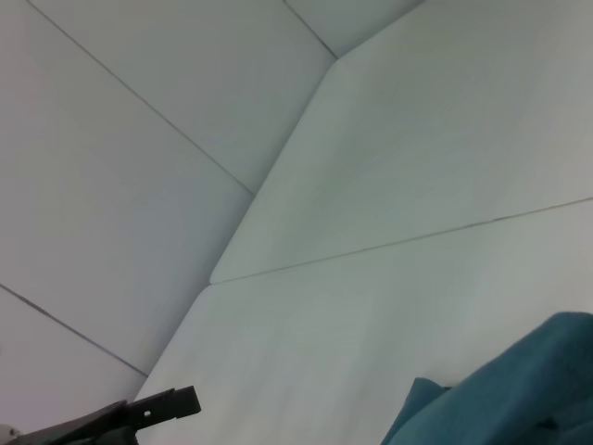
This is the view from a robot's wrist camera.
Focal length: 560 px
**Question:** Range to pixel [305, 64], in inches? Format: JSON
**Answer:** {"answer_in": 47.0}

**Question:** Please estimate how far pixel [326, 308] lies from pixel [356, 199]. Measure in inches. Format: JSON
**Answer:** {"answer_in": 6.9}

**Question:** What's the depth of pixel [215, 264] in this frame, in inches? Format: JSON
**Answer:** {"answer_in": 40.2}

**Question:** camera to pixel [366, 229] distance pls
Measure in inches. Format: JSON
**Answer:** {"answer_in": 26.1}

